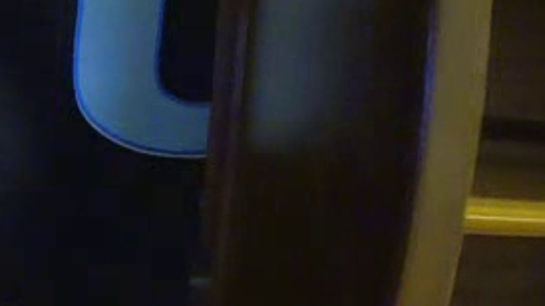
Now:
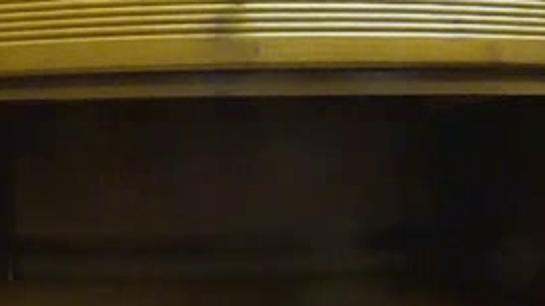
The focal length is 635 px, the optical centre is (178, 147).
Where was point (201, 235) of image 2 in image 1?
hidden
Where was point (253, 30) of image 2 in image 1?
out of view
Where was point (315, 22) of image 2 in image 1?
out of view
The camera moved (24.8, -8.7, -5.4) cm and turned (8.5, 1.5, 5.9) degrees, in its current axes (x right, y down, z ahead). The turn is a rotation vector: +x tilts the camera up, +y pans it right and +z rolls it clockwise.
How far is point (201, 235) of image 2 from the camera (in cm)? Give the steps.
Same point in image 1: hidden, so can't triangulate
Estimated depth: about 78.0 cm
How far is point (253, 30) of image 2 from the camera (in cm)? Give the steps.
Same point in image 1: out of view, so can't triangulate
Estimated depth: about 42.3 cm
